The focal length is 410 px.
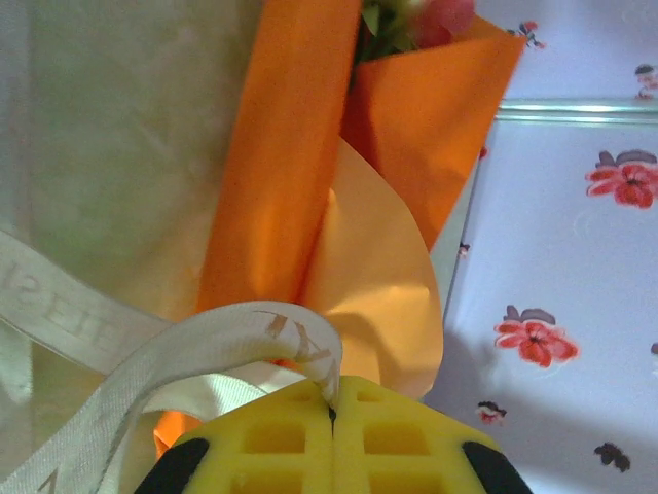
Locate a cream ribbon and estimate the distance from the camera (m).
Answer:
[206, 339], 0.072 m

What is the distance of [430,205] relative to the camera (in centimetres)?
19.3

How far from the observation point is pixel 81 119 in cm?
13.4

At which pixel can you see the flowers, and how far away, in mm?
[432,15], 235 mm

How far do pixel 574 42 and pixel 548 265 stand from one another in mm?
315

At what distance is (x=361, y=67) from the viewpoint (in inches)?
8.24

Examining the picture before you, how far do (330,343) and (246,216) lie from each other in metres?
0.087

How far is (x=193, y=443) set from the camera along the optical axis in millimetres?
63

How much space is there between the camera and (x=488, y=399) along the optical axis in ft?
2.117

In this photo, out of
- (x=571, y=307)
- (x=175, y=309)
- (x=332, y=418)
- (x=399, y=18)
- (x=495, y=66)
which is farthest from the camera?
(x=571, y=307)

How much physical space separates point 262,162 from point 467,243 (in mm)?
606

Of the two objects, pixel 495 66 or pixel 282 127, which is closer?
pixel 282 127

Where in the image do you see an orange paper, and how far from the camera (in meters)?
(279, 154), 0.153 meters

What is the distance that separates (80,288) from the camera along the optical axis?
129 millimetres

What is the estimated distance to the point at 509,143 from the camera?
68.7 centimetres

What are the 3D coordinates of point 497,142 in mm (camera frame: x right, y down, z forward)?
(292, -181, 698)

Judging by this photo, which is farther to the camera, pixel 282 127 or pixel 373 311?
pixel 373 311

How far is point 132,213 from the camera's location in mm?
156

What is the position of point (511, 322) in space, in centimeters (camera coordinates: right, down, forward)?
(29.3, 12.2, 64.5)

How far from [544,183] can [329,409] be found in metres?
0.688
